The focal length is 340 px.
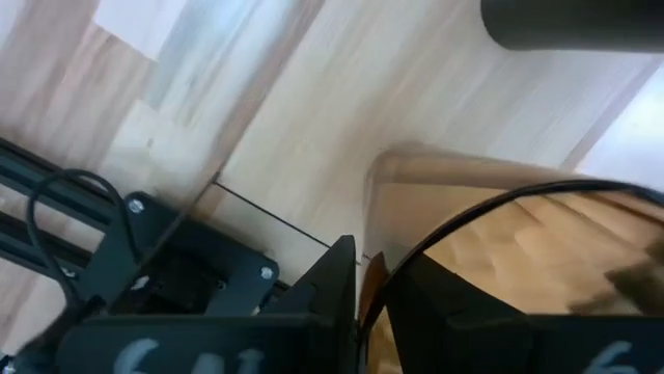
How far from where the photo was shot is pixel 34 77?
224mm

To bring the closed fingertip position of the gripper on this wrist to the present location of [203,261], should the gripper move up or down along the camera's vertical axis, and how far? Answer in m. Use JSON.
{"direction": "down", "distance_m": 0.036}

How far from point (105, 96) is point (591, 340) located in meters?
0.285

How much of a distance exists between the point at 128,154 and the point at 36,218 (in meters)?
0.085

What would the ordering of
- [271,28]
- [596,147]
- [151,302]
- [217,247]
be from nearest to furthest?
[151,302], [271,28], [217,247], [596,147]

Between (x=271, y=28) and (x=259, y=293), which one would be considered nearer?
(x=271, y=28)

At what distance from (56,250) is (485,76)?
0.352 metres

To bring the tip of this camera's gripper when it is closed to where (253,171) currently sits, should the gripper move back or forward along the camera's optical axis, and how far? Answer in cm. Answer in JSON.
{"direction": "forward", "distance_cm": 10.9}

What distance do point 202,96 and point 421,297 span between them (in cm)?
22.4

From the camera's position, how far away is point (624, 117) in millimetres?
287

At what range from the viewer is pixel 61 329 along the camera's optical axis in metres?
0.145

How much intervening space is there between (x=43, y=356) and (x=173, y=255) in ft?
0.352

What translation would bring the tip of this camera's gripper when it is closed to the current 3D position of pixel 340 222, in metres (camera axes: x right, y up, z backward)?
(-0.006, -0.005, -0.138)

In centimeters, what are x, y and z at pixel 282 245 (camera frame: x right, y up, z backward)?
(-4.5, -4.7, -28.6)

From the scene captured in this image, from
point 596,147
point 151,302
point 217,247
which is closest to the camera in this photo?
point 151,302

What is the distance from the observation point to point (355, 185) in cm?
24.3

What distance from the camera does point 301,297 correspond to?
0.212 ft

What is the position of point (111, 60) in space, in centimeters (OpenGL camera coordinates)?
(-15.2, 8.8, -22.6)

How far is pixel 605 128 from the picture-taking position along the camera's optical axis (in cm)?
28.8

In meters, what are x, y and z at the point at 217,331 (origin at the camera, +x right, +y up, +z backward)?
(-0.012, -0.015, -0.035)

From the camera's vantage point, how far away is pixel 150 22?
222 mm

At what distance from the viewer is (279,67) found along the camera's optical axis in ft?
0.791

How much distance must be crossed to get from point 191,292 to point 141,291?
0.096 feet

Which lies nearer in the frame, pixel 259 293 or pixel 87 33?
pixel 87 33

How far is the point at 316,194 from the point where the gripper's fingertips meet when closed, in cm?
12.9

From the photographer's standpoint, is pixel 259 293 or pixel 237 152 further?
pixel 259 293

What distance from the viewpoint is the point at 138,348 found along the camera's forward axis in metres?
0.036
